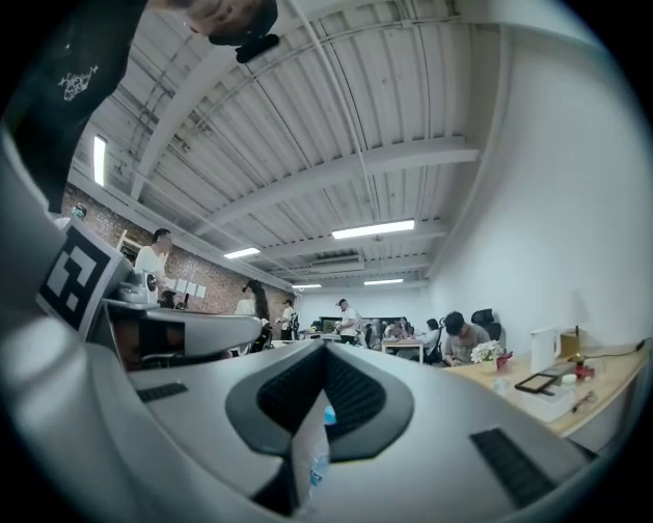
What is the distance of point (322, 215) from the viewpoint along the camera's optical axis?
300.8 centimetres

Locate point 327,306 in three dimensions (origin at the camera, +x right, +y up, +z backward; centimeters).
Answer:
(3.7, -158.6, -536.3)

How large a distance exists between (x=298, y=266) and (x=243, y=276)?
1964mm

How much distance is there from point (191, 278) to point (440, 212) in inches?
239.53

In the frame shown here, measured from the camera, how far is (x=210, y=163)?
5.970 ft

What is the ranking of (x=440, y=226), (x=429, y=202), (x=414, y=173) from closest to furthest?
(x=414, y=173)
(x=429, y=202)
(x=440, y=226)

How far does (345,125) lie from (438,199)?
2.060 m

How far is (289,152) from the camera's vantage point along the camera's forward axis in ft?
5.861

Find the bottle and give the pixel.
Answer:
(320, 459)

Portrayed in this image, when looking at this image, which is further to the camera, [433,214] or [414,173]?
[433,214]

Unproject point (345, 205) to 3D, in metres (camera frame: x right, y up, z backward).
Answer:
(0.337, 1.002, -2.720)

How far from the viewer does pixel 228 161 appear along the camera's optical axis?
1.839 m

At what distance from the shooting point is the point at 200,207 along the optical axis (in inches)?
106.26

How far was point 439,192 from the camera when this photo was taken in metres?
2.195

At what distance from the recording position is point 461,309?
7.805ft

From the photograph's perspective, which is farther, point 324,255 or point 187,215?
point 324,255

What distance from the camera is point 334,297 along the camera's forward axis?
5427mm

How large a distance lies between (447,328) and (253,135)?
3168 millimetres
